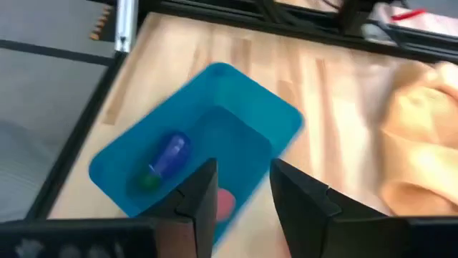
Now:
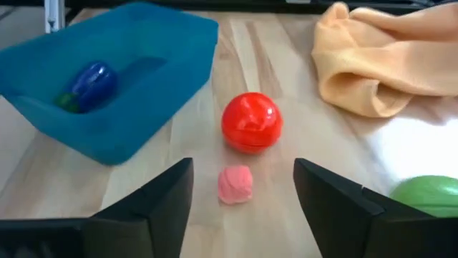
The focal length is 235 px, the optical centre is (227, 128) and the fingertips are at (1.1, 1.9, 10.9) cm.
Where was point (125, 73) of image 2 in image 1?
[195, 131]
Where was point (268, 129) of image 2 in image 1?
out of view
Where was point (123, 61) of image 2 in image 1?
[195, 116]
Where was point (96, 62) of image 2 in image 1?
[174, 134]
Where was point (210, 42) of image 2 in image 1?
[292, 131]
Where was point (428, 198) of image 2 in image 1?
out of view
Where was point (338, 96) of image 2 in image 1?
[401, 204]
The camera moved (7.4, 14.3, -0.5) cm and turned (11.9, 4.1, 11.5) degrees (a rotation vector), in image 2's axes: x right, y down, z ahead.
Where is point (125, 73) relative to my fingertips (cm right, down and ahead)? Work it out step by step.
In image 1: (195, 131)
Lens distortion: small
With the camera's turn undone = (195, 131) rotated by (-11.9, -4.1, -11.5) degrees = (183, 189)
Disparity in y = 189 - 73 = 116 px
Pixels from centre = 189 - 128 = 61 px
Depth = (focal length * move down - pixels from centre * move ahead) / disparity = (235 * 14.3 - 61 * (-0.5)) / 116 = (3360.5 - (-30.5)) / 116 = 3391 / 116 = 29.2 cm
Right of the camera = (x - centre x) * depth / focal length = (125 - 227) * 29.2 / 235 = -12.7 cm
Down from the camera = (y - centre y) * depth / focal length = (73 - 128) * 29.2 / 235 = -6.8 cm
Offset = (right, down, depth) - fingertips = (-12.7, -6.8, 29.2) - (1.1, 1.9, 10.9) = (-13.8, -8.7, 18.3) cm
Between the fingers? no
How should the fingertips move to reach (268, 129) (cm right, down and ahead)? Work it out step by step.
In image 1: out of view, so can't triangulate
Estimated depth: about 19.3 cm
Right of the camera = (x - centre x) * depth / focal length = (268 - 227) * 19.3 / 235 = 3.4 cm
Down from the camera = (y - centre y) * depth / focal length = (129 - 128) * 19.3 / 235 = 0.1 cm
Offset = (right, down, depth) - fingertips = (3.4, 0.1, 19.3) - (1.1, 1.9, 10.9) = (2.3, -1.8, 8.4) cm
Between the fingers? no
